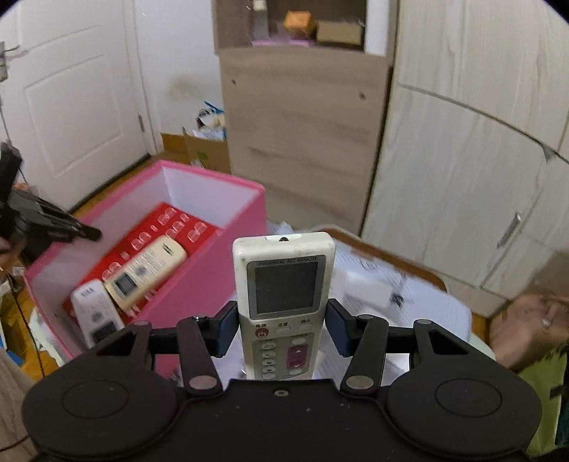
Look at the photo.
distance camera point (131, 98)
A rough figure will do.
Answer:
About 116 centimeters
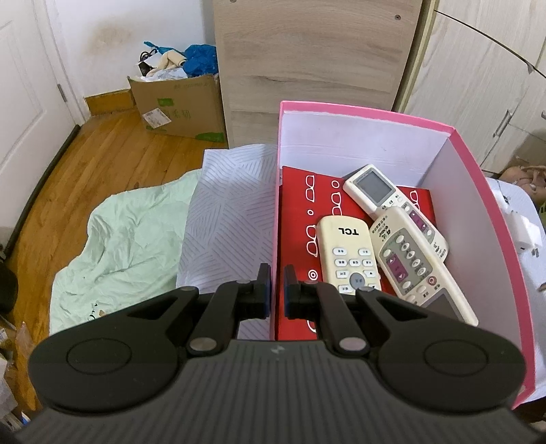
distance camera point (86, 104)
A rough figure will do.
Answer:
About 97 centimeters
